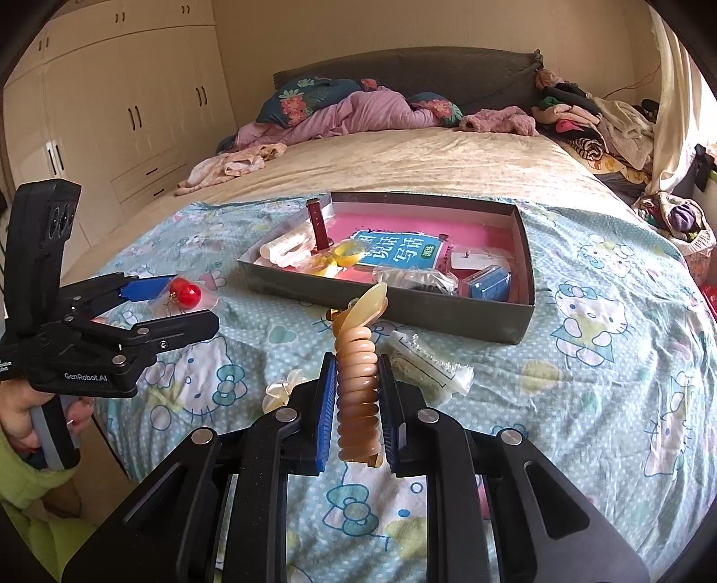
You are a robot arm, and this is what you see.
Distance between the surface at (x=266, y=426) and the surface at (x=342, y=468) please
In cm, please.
11.6 cm
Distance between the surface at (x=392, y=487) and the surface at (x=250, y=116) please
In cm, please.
308.7 cm
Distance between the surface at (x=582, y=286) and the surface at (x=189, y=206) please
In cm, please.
84.0 cm
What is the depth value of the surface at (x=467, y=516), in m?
0.038 m
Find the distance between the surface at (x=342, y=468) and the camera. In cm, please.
15.3 cm
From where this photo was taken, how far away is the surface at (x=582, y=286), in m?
0.223 m
